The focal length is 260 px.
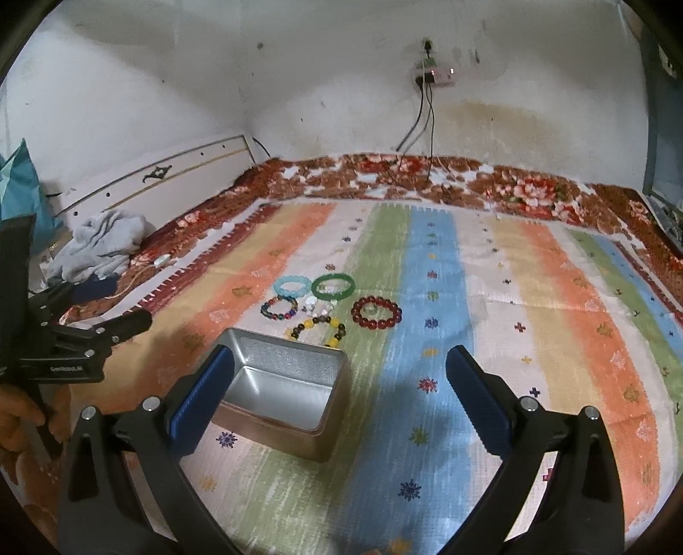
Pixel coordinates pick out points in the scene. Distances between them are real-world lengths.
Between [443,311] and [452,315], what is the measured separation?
0.016m

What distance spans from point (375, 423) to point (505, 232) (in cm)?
57.9

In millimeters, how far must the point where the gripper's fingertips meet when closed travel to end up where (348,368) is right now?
127

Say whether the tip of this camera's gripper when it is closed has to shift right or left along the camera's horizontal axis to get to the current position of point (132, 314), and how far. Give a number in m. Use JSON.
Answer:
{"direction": "left", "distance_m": 0.154}

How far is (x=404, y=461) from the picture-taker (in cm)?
19.6

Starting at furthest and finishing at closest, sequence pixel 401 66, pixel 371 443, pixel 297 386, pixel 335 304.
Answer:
pixel 401 66, pixel 335 304, pixel 297 386, pixel 371 443

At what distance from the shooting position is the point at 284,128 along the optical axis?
1173mm

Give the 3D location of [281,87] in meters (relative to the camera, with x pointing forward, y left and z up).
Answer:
(1.043, 0.301, 0.950)

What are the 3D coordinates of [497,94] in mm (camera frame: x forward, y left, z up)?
(740, -643, 752)

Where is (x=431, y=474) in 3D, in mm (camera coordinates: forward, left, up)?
(181, -83, -182)

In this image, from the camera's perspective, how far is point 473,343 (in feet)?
1.021

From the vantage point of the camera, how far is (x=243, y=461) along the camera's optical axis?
0.656ft

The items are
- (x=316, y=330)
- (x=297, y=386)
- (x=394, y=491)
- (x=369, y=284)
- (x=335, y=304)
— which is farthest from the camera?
(x=369, y=284)

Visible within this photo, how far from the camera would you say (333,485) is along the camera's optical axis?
0.182m

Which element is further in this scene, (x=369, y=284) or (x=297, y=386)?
(x=369, y=284)

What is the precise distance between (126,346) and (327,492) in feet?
1.276

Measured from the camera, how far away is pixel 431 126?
0.942 metres

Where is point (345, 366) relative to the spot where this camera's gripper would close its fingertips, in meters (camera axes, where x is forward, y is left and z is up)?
(0.106, -0.003, -0.047)

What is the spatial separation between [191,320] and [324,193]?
65.2 centimetres

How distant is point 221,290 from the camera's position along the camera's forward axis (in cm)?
45.6

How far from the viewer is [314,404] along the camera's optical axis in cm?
26.3

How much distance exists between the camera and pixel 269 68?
0.996 metres

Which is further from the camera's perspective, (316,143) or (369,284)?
(316,143)

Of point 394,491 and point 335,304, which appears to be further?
point 335,304

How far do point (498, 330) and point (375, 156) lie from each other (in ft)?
3.214

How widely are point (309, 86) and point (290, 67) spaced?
15.9 centimetres

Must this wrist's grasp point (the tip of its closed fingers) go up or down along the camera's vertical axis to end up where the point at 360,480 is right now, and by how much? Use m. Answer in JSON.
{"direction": "down", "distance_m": 0.148}
